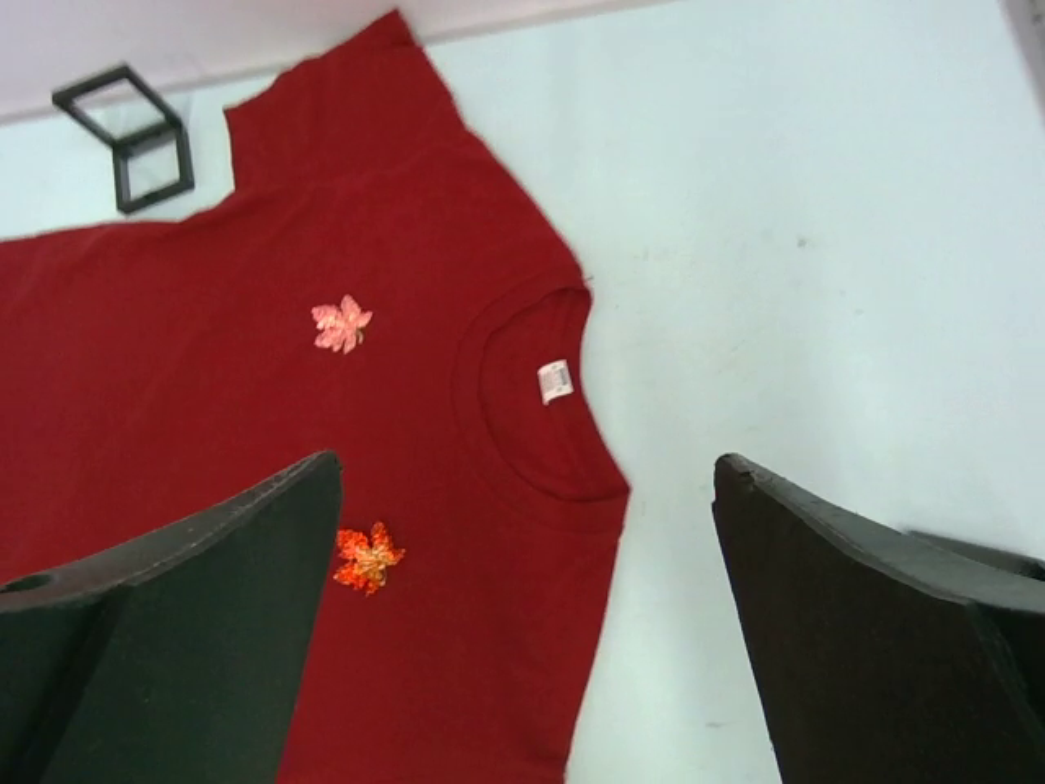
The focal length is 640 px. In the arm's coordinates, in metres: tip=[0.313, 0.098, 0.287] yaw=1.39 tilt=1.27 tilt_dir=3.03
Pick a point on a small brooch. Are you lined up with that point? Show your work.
Small brooch: pixel (371, 556)
Spot straight below the gripper: (616, 577)
Offset right in the image: about -0.159 m
Offset up in the image: about 0.017 m
Image right, in the arm's axes = (cos(yaw), sin(yaw)) = (cos(1.39), sin(1.39)) = (0.180, 0.984)
Image up, in the arm's axes = (-sin(yaw), cos(yaw)) = (-0.984, 0.180)
Move = offset right * image right + offset up * image up = -0.159 * (0.180, 0.984) + 0.017 * (-0.984, 0.180) = (-0.045, -0.153) m
New position = tip + move = (0.313, 0.098) + (-0.045, -0.153) = (0.268, -0.055) m
Distance to move = sqrt((-0.045)^2 + (-0.153)^2) = 0.159 m
Lined up (within 0.02 m)? 0.159 >= 0.02, so no
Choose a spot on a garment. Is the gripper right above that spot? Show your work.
Garment: pixel (368, 306)
Spot straight below the gripper: (616, 577)
Offset right in the image: about -0.174 m
Offset up in the image: about 0.199 m
Image right, in the arm's axes = (cos(yaw), sin(yaw)) = (cos(1.39), sin(1.39)) = (0.180, 0.984)
Image up, in the arm's axes = (-sin(yaw), cos(yaw)) = (-0.984, 0.180)
Move = offset right * image right + offset up * image up = -0.174 * (0.180, 0.984) + 0.199 * (-0.984, 0.180) = (-0.227, -0.135) m
New position = tip + move = (0.313, 0.098) + (-0.227, -0.135) = (0.086, -0.037) m
Distance to move = sqrt((-0.227)^2 + (-0.135)^2) = 0.264 m
Lined up (within 0.02 m)? 0.264 >= 0.02, so no
